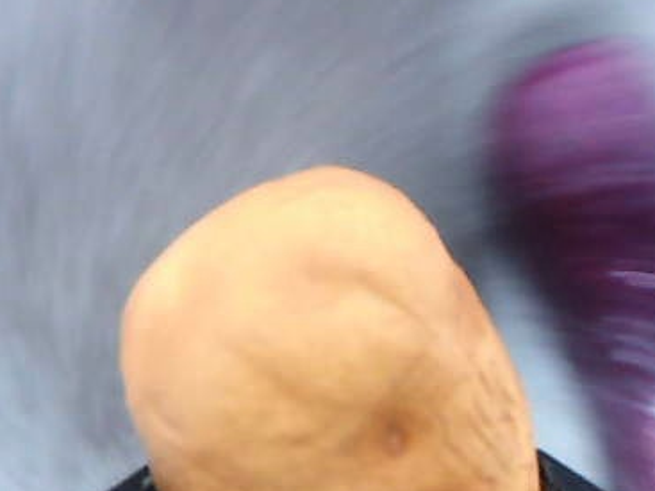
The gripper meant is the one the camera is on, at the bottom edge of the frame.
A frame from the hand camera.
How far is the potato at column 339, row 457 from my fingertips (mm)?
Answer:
around 34 millimetres
